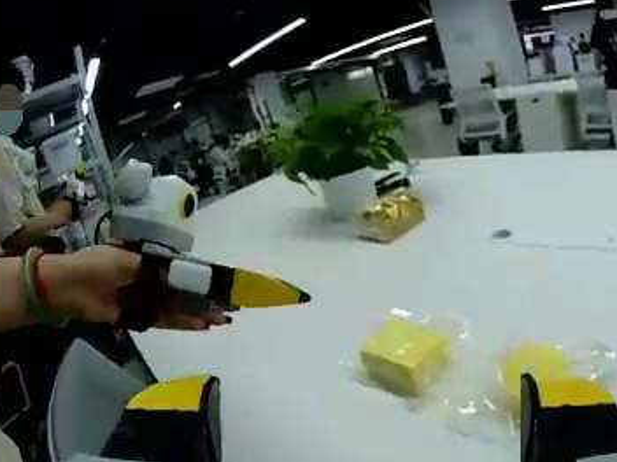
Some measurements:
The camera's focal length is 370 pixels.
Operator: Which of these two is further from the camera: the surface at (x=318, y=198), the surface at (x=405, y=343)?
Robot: The surface at (x=318, y=198).
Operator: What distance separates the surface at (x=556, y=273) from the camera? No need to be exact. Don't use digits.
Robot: Eighteen inches.
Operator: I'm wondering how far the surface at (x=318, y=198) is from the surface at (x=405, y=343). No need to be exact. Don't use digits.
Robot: Thirty-nine inches.
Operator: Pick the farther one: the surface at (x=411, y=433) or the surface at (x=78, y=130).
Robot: The surface at (x=78, y=130).
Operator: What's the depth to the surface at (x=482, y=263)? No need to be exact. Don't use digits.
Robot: Twenty-three inches.
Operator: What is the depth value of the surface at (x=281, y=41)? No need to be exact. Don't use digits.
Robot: Two hundred sixteen inches.
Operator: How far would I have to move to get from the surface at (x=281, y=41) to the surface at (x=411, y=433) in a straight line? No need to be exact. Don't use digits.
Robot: Two hundred forty-two inches.
